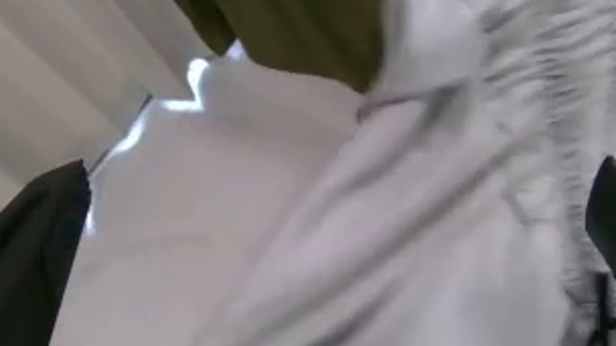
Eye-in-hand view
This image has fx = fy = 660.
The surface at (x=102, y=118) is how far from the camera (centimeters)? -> 159.1 cm
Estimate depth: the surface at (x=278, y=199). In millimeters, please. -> 1456 mm
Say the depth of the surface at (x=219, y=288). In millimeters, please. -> 1382 mm
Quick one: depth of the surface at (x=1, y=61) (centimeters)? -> 132.6 cm
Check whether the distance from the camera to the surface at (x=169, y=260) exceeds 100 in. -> no
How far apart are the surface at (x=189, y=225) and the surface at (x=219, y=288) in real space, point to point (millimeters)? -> 190 mm
